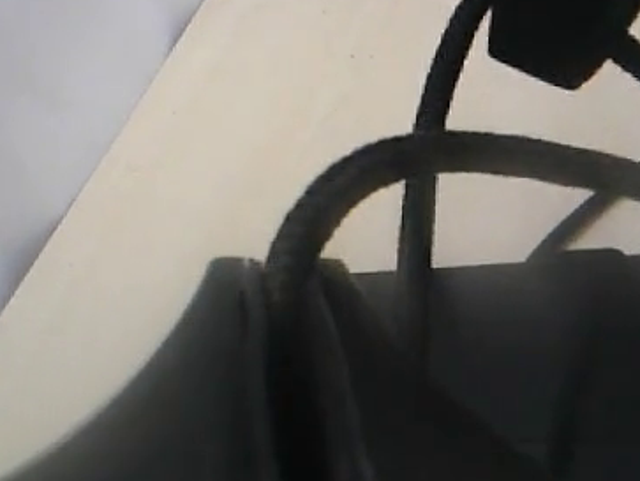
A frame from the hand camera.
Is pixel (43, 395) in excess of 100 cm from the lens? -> no
